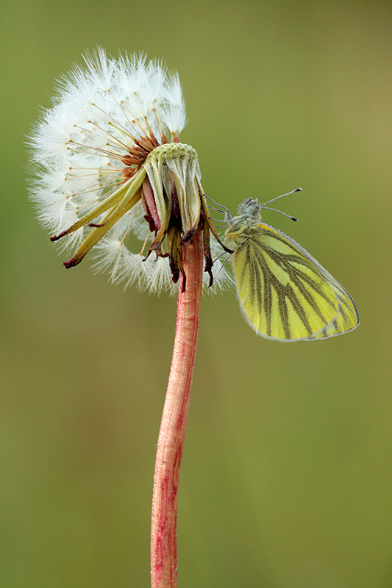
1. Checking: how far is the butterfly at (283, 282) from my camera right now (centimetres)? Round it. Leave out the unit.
12
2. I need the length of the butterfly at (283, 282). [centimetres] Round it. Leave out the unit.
3
